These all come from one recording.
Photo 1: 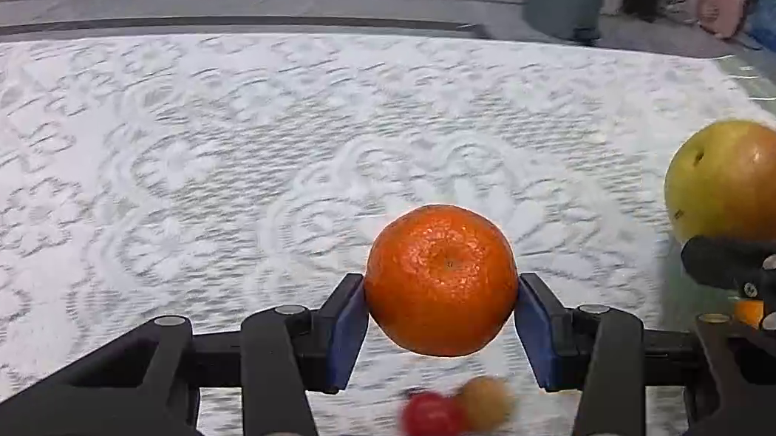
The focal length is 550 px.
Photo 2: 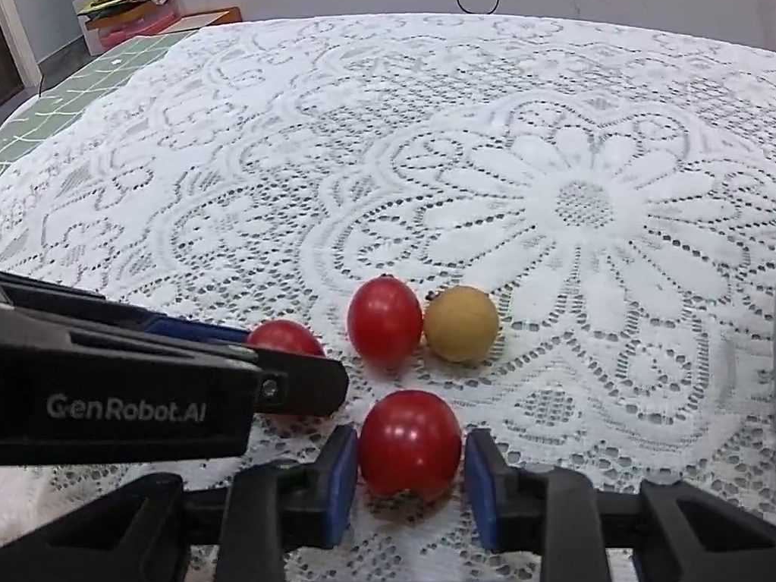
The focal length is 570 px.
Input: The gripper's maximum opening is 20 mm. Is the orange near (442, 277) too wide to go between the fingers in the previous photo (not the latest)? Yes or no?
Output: Yes.
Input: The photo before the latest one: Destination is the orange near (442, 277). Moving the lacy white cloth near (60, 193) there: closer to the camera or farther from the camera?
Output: closer
